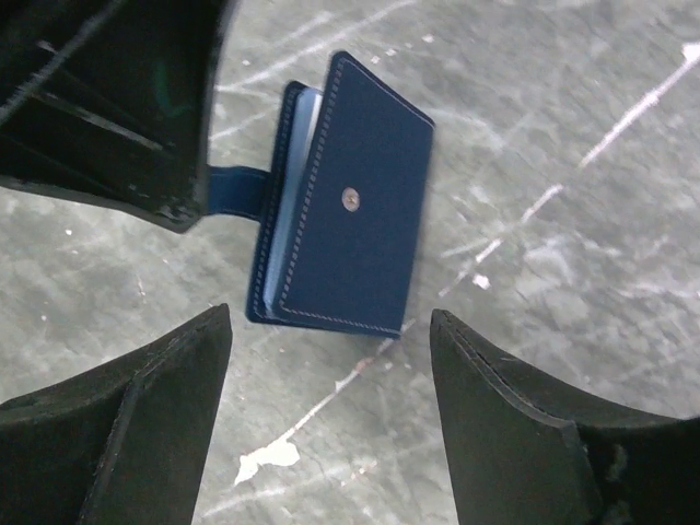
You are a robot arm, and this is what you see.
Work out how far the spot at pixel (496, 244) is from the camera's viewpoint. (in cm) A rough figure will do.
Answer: 23
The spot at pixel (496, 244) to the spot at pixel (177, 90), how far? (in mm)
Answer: 165
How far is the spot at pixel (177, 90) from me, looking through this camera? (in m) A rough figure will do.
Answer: 0.12
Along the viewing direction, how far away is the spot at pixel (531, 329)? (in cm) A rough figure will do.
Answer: 23
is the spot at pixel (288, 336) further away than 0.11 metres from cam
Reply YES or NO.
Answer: YES
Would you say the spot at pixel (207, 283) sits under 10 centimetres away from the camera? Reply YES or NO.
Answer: NO
